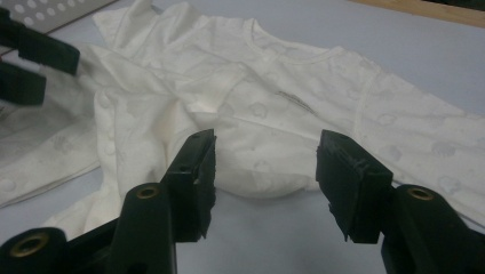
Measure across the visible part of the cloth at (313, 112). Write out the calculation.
Actual size: about 30.1 cm
Edges: (95, 119), (455, 108)
Size in pixels = sqrt((455 - 95)^2 + (119 - 108)^2) = 360 px
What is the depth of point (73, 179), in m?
0.20
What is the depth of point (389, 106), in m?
0.22
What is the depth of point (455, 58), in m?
0.26
